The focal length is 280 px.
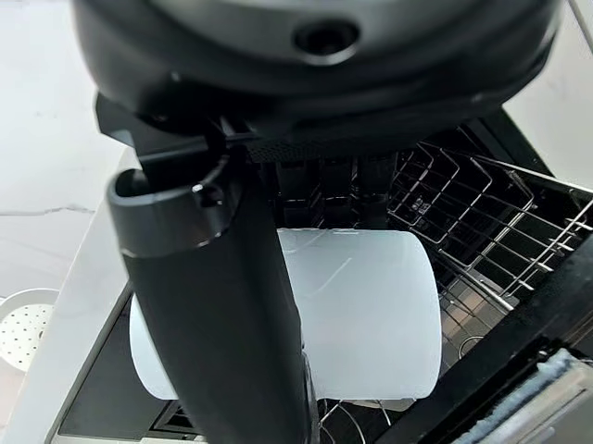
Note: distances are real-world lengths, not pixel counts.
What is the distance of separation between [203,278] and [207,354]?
0.020m

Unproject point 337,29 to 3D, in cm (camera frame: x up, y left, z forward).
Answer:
(3.4, -0.7, 4.7)

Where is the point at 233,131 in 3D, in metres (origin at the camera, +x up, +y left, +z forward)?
(0.022, 0.014, 0.062)

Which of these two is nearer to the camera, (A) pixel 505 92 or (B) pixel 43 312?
(A) pixel 505 92

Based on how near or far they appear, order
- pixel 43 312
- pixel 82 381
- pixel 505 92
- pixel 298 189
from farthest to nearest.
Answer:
pixel 43 312, pixel 82 381, pixel 298 189, pixel 505 92

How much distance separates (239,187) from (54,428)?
40.0cm

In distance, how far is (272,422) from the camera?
0.078 metres

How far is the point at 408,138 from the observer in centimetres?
7.3

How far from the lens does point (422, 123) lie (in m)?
0.062

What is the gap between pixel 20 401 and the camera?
0.894 ft

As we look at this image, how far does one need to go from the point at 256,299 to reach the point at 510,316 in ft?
0.466

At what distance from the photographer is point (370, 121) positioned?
0.196 feet

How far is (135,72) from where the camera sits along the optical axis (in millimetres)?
51

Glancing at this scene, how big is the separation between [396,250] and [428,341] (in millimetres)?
35

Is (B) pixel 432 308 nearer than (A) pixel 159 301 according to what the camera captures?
No

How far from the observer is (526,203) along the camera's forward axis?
297mm

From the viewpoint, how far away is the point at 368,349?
0.104 meters

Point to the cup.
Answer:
(370, 314)
